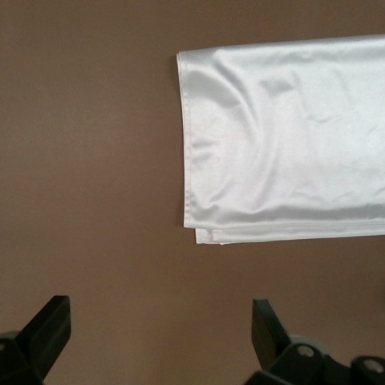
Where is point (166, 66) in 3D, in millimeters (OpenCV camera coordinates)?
(-47, -224, 552)

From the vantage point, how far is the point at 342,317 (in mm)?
627

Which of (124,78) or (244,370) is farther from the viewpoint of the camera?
(244,370)

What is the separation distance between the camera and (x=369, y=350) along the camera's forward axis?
2.095 feet

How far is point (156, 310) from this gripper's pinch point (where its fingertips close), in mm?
494

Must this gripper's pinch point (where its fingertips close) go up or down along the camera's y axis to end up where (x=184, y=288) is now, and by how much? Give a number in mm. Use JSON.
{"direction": "down", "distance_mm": 127}

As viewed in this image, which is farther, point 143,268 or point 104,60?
point 143,268

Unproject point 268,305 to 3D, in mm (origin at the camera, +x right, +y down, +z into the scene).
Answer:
(35, 52, 142)

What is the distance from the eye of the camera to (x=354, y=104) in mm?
562

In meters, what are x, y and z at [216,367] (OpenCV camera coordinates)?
(0.049, 0.366, 0.643)

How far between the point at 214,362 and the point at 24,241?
0.459m

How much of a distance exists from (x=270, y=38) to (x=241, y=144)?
0.618ft

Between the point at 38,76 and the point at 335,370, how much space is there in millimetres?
617

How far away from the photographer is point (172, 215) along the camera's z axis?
1.944ft

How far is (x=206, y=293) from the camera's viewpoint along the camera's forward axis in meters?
0.617

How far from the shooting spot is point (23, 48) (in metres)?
0.545

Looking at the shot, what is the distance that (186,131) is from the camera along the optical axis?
1.863ft

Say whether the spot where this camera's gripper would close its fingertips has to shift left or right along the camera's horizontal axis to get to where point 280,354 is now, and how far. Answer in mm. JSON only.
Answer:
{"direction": "right", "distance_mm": 48}

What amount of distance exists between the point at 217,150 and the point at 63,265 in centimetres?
37.6

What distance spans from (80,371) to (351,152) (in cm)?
69.9

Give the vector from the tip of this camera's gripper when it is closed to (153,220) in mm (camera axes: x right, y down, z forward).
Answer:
(-59, -11, 431)

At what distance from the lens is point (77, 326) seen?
62.7 centimetres

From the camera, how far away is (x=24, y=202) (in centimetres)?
58.7

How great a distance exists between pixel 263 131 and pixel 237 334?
0.406m

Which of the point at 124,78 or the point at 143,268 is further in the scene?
the point at 143,268
